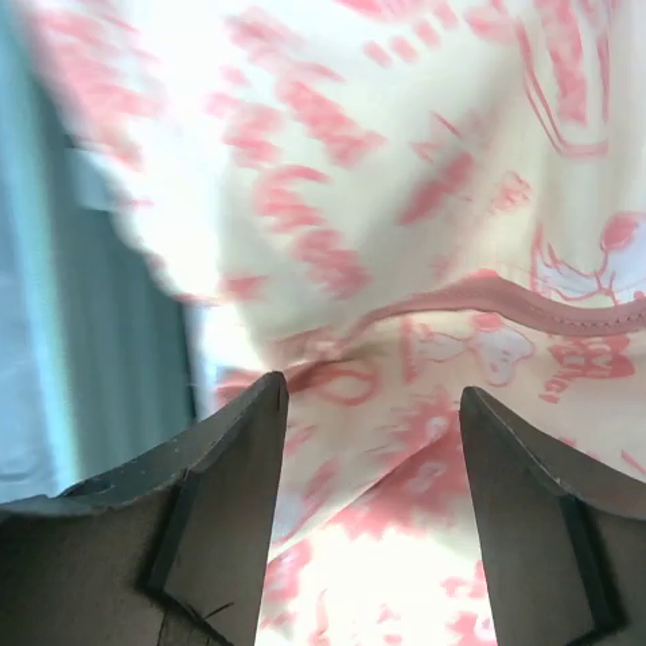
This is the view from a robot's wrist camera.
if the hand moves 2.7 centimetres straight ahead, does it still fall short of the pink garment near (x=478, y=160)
Yes
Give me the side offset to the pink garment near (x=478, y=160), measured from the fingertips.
1.3 inches right, roughly.
